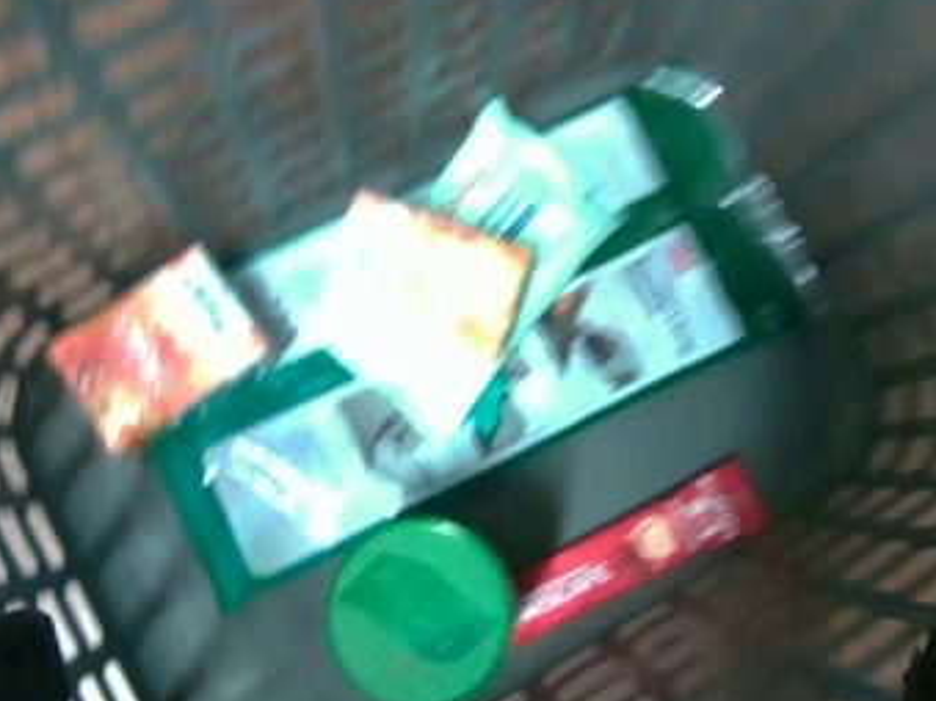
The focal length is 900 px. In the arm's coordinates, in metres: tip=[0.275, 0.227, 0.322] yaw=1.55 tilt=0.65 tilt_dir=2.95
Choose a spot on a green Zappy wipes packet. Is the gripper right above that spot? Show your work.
Green Zappy wipes packet: pixel (509, 186)
Spot straight below the gripper: (395, 559)
Gap right in the picture ≈ 0.049 m
Gap up in the picture ≈ 0.159 m
Picture right, in the arm's axes = (cos(yaw), sin(yaw)) = (cos(1.55), sin(1.55)) = (0.021, 1.000)
Picture up, in the arm's axes = (-sin(yaw), cos(yaw)) = (-1.000, 0.021)
Move = gap right * picture right + gap up * picture up = 0.049 * (0.021, 1.000) + 0.159 * (-1.000, 0.021) = (-0.158, 0.052) m
New position = tip + move = (0.275, 0.227) + (-0.158, 0.052) = (0.117, 0.279) m
Distance to move = sqrt((-0.158)^2 + 0.052^2) = 0.166 m
Lined up (within 0.02 m)? 0.166 >= 0.02, so no
